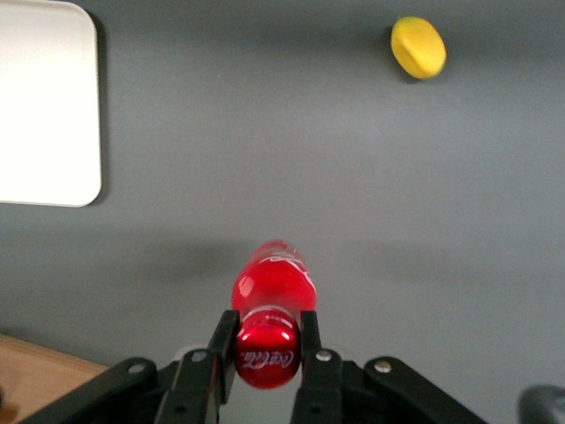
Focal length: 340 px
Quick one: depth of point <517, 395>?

59.8 centimeters

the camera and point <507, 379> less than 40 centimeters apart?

no

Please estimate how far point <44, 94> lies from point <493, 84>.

63.8 centimeters

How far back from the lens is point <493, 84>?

49.4 centimeters

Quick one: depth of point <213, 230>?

51.4 centimeters

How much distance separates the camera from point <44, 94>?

46.4 centimeters

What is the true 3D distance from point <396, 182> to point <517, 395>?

45.0 centimeters

